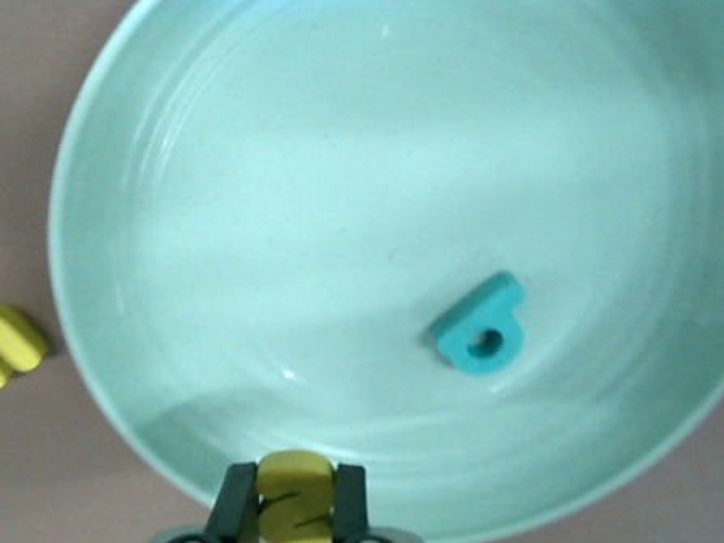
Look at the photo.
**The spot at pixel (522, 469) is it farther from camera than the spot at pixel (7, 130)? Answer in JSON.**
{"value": true}

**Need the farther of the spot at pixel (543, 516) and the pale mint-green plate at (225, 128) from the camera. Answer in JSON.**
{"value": "spot at pixel (543, 516)"}

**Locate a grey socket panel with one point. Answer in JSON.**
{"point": null}

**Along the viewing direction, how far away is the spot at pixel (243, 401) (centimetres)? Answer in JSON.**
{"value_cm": 20.4}

